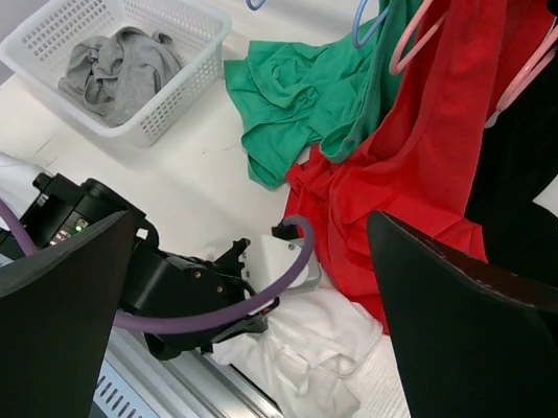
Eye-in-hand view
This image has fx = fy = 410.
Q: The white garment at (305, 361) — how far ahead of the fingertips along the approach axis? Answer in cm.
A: 4.5 cm
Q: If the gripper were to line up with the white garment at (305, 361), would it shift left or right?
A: right
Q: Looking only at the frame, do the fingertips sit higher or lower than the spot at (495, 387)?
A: higher
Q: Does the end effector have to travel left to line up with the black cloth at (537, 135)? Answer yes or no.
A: no
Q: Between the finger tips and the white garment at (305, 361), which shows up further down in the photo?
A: the white garment at (305, 361)
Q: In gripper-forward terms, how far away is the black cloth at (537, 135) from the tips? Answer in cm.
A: 20.0 cm
